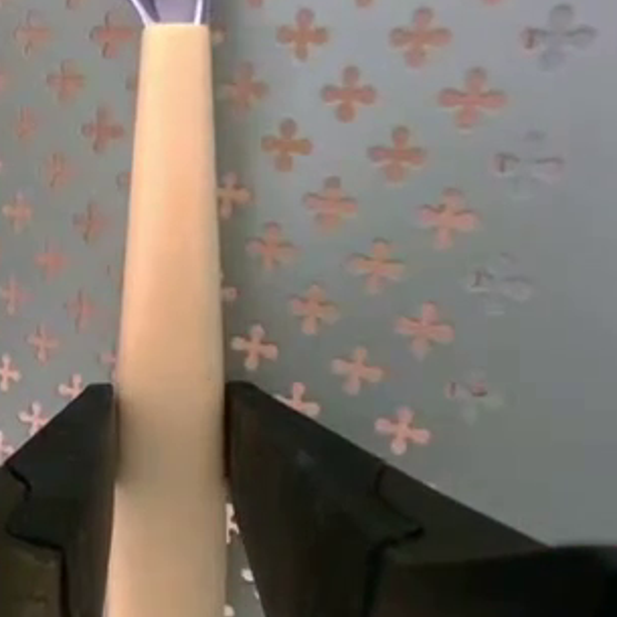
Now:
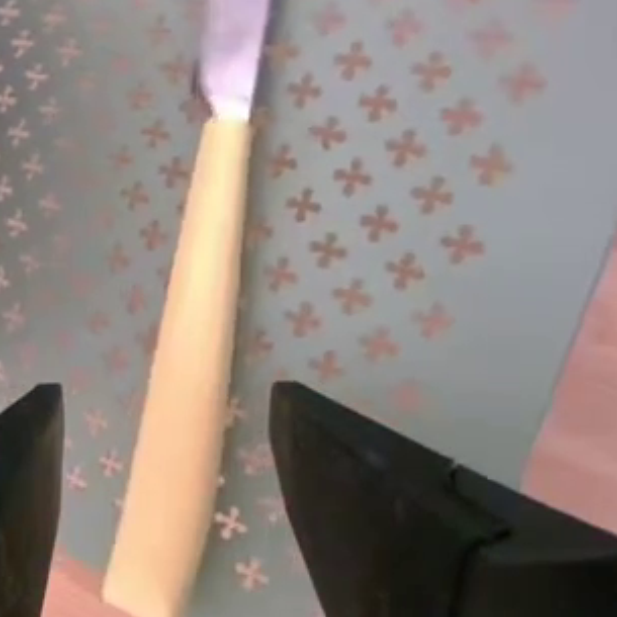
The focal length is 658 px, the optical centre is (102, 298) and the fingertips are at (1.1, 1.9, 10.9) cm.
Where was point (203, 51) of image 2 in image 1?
out of view
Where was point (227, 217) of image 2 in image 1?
[190, 165]
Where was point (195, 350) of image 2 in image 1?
[173, 350]
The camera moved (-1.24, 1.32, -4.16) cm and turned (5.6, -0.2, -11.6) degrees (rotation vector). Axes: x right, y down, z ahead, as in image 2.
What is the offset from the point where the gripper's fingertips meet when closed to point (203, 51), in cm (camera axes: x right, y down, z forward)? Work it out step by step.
Same point in image 1: out of view, so can't triangulate
Depth ≈ 15.3 cm
Right of the camera = (x − centre x) × depth ÷ focal length = (203 − 102) × 15.3 ÷ 658 = 2.3 cm
Down from the camera = (y − centre y) × depth ÷ focal length = (51 − 298) × 15.3 ÷ 658 = -5.7 cm
From the fingertips = (right, down, depth) − fingertips = (2.3, -5.7, 15.3) − (1.1, 1.9, 10.9) = (1.2, -7.6, 4.4) cm
Between the fingers? no
